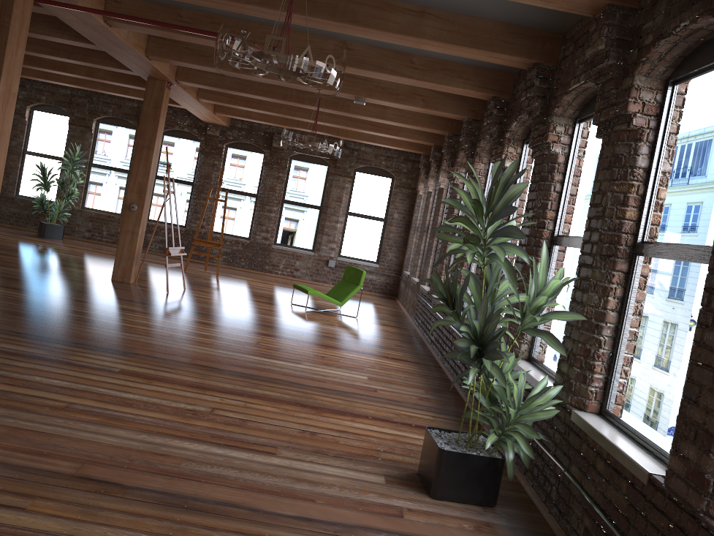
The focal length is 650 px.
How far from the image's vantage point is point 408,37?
5280 millimetres

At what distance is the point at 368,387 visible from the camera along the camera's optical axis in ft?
20.6

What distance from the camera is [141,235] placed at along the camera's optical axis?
32.2 feet

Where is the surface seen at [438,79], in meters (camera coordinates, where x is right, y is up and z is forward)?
(0.86, 1.98, 6.72)

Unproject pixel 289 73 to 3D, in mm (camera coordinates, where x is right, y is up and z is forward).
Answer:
(-438, 1253, 4119)

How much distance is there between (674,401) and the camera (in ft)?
10.3

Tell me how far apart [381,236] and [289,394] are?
31.0ft

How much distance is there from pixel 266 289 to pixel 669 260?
367 inches

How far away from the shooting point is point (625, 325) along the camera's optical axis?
3.78 metres

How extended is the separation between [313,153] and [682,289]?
6.09 m

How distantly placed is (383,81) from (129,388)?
505cm

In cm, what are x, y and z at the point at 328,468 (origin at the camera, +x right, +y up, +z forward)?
(-18, -125, 411)

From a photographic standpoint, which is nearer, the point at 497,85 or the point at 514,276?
the point at 514,276

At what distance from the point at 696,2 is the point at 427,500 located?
3.06 m

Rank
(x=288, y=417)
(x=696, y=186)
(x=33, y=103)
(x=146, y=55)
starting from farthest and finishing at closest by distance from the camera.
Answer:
(x=33, y=103)
(x=146, y=55)
(x=288, y=417)
(x=696, y=186)

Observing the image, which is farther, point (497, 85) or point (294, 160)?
point (294, 160)

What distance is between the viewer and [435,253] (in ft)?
36.7

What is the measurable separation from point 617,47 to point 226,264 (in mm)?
11684

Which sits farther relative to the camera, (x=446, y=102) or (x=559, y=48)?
(x=446, y=102)

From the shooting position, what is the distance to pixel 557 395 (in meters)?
4.18

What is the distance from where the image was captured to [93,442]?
3818mm

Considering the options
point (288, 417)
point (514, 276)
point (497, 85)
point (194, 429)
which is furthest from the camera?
point (497, 85)

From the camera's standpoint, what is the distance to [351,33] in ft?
17.9
